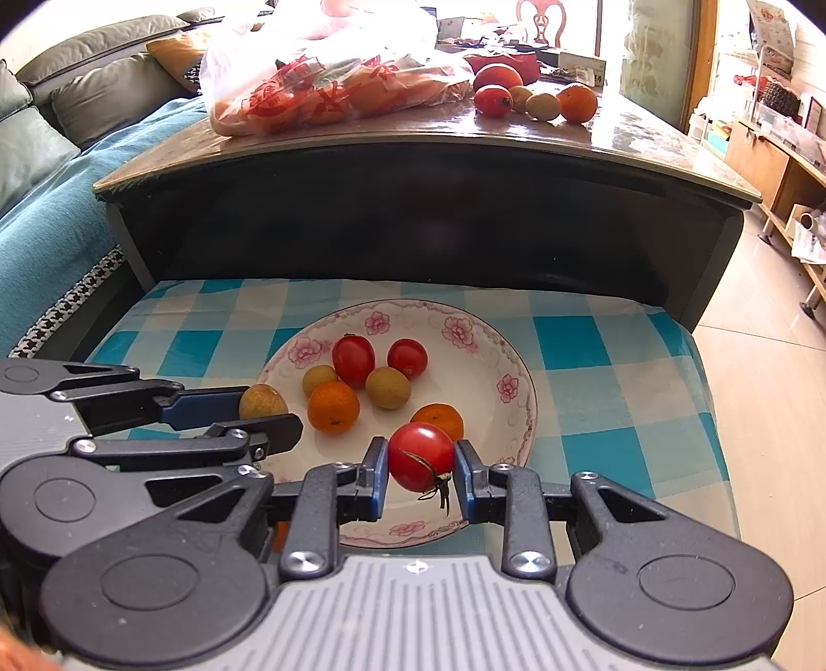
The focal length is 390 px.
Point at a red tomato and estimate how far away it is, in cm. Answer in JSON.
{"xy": [421, 454], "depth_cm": 13.3}
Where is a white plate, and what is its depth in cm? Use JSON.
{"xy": [496, 336], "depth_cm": 25.6}
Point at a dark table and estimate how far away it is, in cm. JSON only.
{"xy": [424, 207], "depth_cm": 28.3}
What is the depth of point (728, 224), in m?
0.23
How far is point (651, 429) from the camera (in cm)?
22.9
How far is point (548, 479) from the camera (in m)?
0.22
